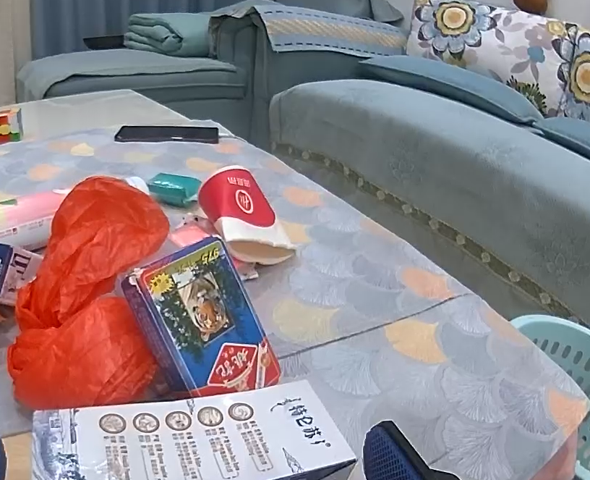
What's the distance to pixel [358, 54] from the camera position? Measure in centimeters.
About 151.0 cm.
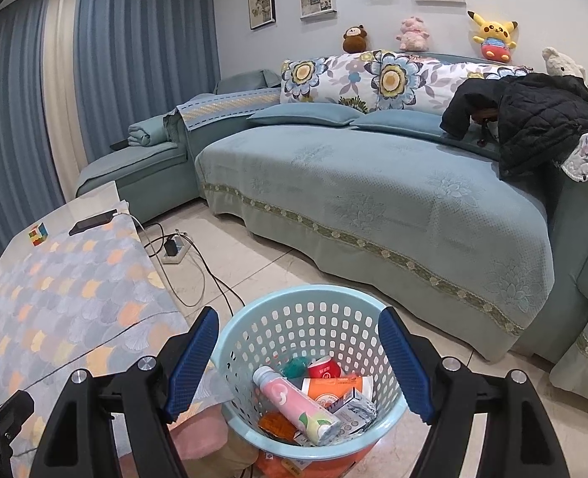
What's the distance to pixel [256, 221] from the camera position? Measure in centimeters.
About 107.8 cm.
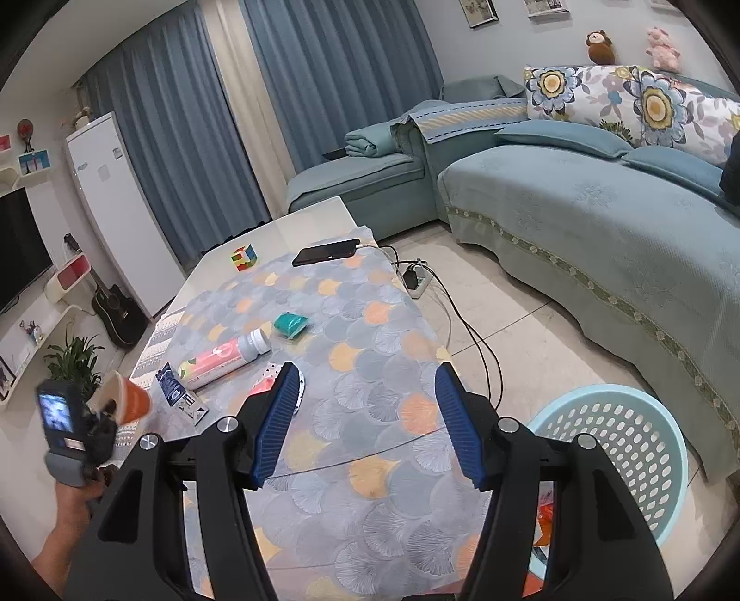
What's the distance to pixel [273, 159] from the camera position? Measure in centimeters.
About 203.4 cm.
